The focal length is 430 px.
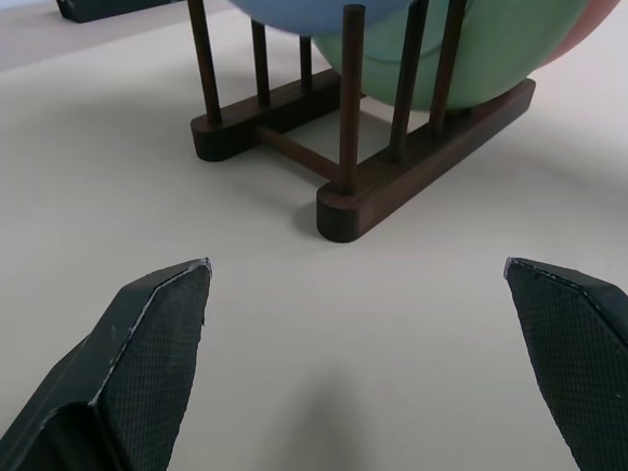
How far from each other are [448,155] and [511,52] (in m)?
0.059

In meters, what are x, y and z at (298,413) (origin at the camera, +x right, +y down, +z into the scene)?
(-0.005, 0.055, 0.132)

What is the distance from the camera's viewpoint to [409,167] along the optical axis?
21.7 centimetres

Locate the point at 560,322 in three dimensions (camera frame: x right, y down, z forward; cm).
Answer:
(4.7, 1.7, 8.0)

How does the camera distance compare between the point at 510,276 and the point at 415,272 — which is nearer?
the point at 510,276

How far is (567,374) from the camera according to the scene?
0.077 m

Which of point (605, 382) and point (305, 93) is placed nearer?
point (605, 382)

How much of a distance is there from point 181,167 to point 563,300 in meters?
0.215

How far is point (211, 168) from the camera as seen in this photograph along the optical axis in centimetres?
24.8

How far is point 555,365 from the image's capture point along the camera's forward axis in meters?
0.082

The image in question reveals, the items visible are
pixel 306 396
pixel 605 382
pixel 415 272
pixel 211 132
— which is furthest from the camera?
pixel 211 132

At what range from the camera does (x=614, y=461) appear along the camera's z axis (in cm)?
6.5

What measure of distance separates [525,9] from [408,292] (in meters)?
0.140

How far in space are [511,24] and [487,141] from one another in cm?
8.7

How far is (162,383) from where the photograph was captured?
0.073 meters

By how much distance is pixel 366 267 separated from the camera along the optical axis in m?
0.187

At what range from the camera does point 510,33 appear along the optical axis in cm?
20.2

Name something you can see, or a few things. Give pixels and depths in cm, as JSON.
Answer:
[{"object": "green plate", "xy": [492, 40], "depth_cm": 20.7}]
